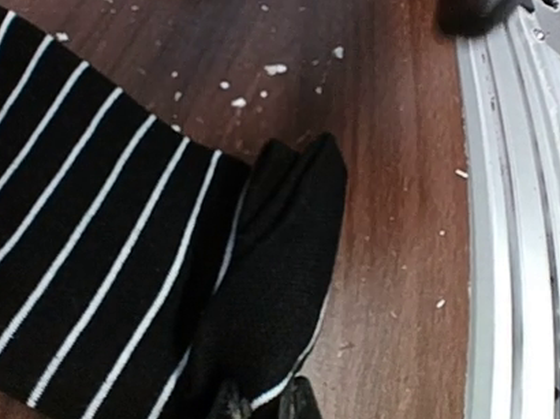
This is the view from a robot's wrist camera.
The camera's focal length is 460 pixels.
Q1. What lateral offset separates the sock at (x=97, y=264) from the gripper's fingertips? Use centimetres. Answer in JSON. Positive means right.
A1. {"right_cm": -3.7}

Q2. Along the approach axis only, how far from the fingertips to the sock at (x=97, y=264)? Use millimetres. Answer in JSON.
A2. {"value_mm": 13}

